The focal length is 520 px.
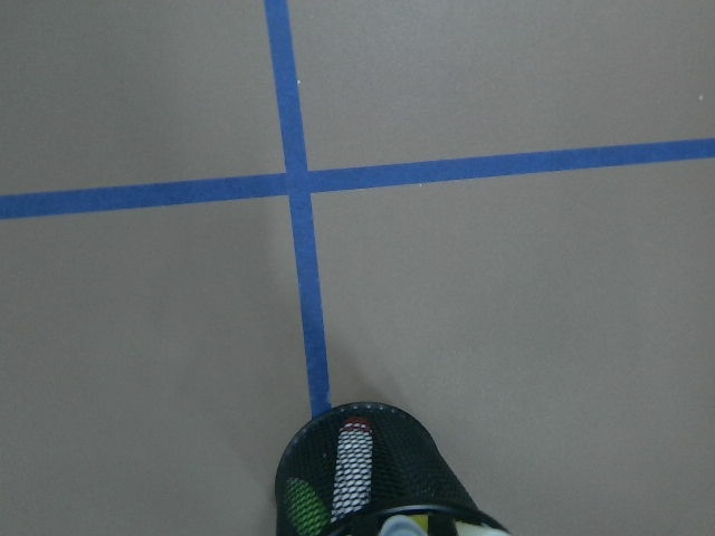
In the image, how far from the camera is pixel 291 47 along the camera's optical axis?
0.230 meters

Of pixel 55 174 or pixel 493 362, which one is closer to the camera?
pixel 55 174

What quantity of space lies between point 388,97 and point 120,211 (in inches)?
5.13

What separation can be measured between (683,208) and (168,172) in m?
0.254

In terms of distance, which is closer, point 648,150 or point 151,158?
point 151,158

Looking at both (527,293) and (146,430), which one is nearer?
(146,430)

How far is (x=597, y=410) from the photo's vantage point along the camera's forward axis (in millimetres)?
269

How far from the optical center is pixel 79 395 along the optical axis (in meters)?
0.230

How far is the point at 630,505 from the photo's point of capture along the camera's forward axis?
277 mm

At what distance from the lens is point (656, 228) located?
0.866 ft

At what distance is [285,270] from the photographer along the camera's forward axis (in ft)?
0.782

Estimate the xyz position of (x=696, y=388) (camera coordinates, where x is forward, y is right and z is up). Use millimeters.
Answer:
(277, 183, -66)

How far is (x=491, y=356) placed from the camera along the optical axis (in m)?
0.257

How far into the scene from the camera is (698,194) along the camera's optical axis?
26.6 cm

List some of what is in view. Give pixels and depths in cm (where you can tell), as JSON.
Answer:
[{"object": "lime green pen", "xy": [303, 501], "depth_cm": 20.1}, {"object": "red-capped white pen", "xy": [355, 446], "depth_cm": 22.1}, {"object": "black mesh cup", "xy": [374, 481]}]

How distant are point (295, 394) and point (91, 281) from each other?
0.343 ft

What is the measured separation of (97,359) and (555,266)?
0.221 m

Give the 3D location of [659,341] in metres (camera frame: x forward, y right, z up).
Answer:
(0.271, 0.159, -0.039)
